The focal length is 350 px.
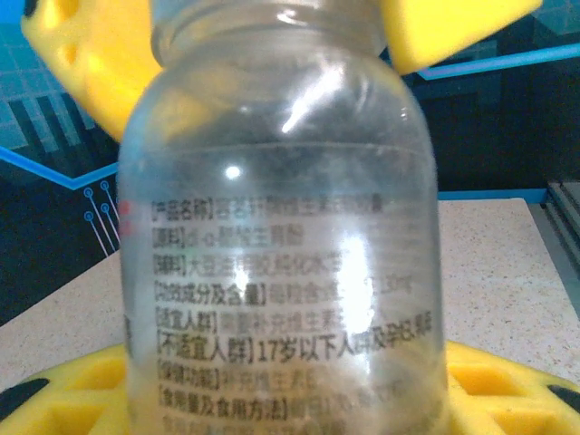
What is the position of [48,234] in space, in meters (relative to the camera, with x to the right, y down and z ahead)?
(-0.395, 0.028, 0.571)

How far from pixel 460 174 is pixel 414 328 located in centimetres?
66.7

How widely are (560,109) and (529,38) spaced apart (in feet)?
0.390

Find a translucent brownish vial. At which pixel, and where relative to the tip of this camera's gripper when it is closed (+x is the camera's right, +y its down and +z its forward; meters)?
(281, 272), offset (-0.002, -0.027, -0.046)

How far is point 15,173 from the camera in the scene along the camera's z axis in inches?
20.96

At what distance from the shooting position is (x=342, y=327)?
1.84 inches

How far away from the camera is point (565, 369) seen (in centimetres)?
27.9

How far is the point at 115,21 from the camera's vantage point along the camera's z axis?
7.5cm

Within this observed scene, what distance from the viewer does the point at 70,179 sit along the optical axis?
1.994 feet

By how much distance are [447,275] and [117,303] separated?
1.476 feet

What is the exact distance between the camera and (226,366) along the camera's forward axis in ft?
0.150

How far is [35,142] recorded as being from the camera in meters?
0.558

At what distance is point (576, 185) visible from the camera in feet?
1.847

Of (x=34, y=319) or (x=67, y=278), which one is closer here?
(x=34, y=319)

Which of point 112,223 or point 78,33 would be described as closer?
point 78,33

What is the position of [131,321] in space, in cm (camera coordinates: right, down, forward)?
(-2.4, 1.6, 5.4)

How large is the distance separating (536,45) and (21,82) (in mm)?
785

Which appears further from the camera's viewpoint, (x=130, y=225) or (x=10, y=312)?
(x=10, y=312)
